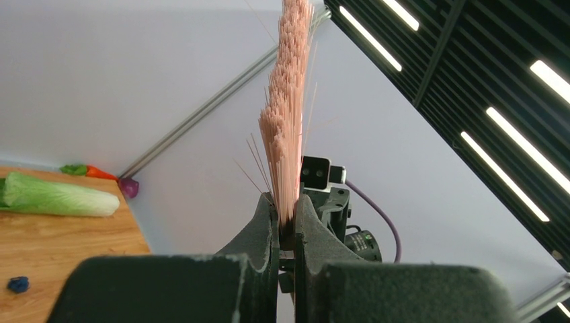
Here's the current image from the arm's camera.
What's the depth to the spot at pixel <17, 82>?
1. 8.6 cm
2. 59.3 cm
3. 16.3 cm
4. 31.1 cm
2.
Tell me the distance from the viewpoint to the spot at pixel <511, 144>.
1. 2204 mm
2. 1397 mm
1.
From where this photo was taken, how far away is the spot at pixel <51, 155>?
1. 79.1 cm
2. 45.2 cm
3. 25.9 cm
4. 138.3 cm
1.
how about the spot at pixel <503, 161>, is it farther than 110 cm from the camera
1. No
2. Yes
2.
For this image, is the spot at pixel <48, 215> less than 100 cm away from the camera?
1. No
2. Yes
2.
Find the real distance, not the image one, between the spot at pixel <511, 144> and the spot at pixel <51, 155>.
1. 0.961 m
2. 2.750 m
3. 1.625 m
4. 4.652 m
2.
